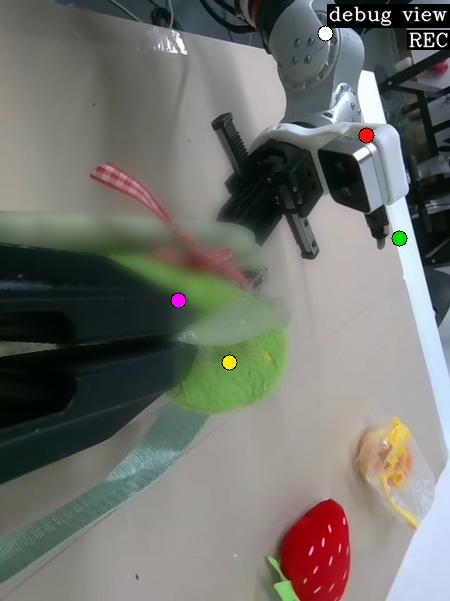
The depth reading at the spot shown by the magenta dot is 8.4 centimetres.
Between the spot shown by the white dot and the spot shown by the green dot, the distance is 52.2 centimetres.
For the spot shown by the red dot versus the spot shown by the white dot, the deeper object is the spot shown by the white dot.
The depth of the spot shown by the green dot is 70.7 centimetres.
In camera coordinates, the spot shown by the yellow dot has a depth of 10.9 centimetres.
